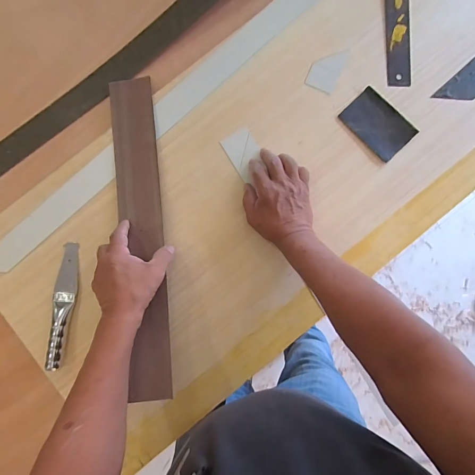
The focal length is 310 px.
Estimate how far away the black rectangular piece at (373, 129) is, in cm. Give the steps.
Opposite edges: (353, 100), (401, 148)
Actual size across the line of sight ≈ 11.6 cm
Size in pixels = √((401 - 353)² + (148 - 100)²) = 68 px
Distance = focal length · actual size / size in pixels = 310 · 11.6 / 68 = 52.9 cm
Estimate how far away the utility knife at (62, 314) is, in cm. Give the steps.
Opposite edges: (75, 242), (49, 371)
Actual size across the line of sight ≈ 21.0 cm
Size in pixels = √((75 - 49)² + (371 - 242)²) = 132 px
Distance = focal length · actual size / size in pixels = 310 · 21.0 / 132 = 49.3 cm
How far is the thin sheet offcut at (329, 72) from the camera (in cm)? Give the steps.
Opposite edges: (346, 50), (327, 94)
Actual size across the line of sight ≈ 8.3 cm
Size in pixels = √((346 - 327)² + (94 - 50)²) = 48 px
Distance = focal length · actual size / size in pixels = 310 · 8.3 / 48 = 53.6 cm
